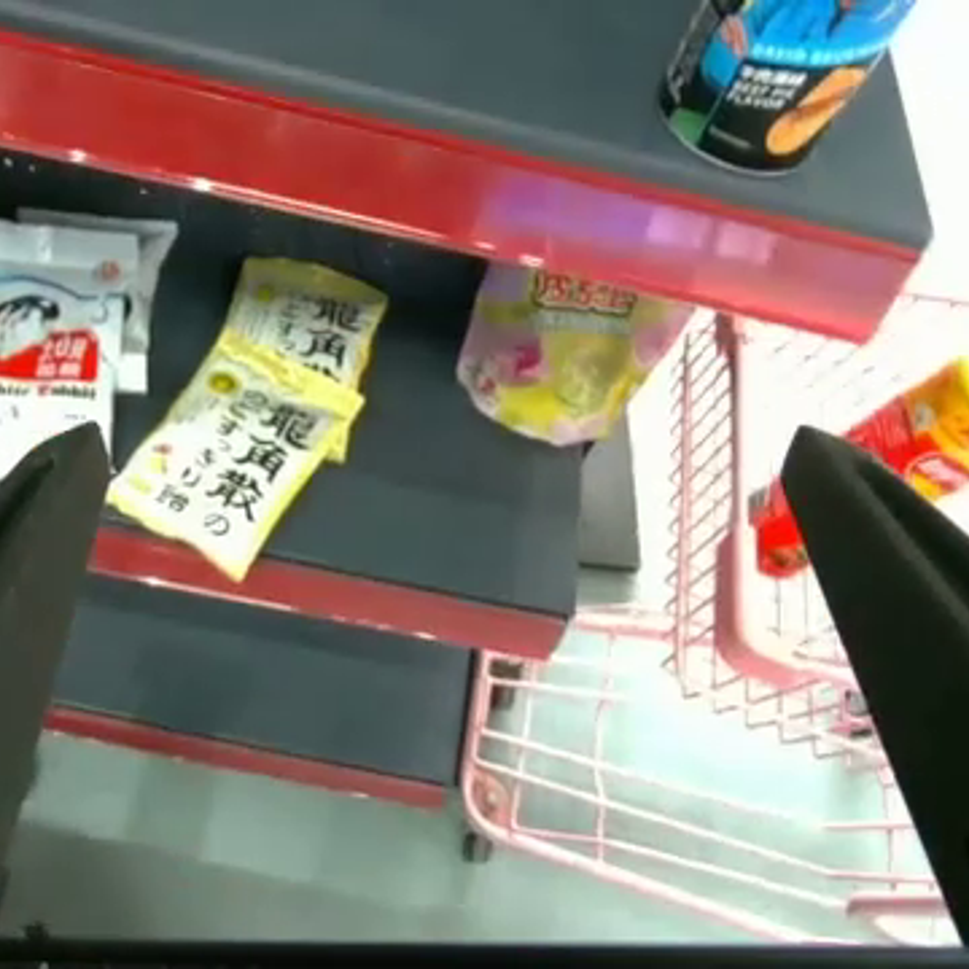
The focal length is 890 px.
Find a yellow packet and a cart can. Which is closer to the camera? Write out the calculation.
Yellow packet: at (257, 418), depth ≈ 70.3 cm
Cart can: at (916, 429), depth ≈ 49.6 cm
Depths: 49.6 < 70.3
Closer: cart can
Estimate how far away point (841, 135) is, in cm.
34.7
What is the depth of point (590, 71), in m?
0.351
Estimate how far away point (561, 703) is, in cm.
119.4
